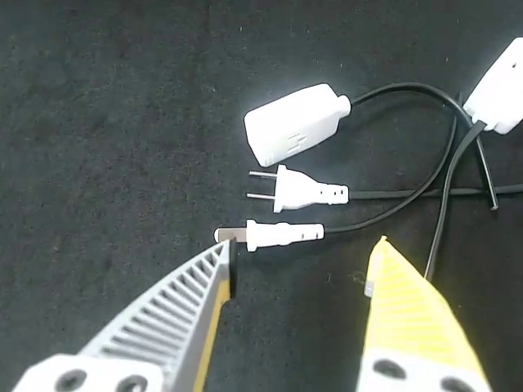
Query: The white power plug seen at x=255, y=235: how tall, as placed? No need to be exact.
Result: About 17 mm.
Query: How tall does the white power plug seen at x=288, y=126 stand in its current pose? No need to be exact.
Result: About 27 mm.
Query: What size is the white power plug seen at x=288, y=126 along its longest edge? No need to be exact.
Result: About 56 mm.
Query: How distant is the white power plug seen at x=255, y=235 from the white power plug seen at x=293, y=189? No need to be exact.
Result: About 32 mm.
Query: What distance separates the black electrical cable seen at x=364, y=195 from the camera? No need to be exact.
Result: About 197 mm.
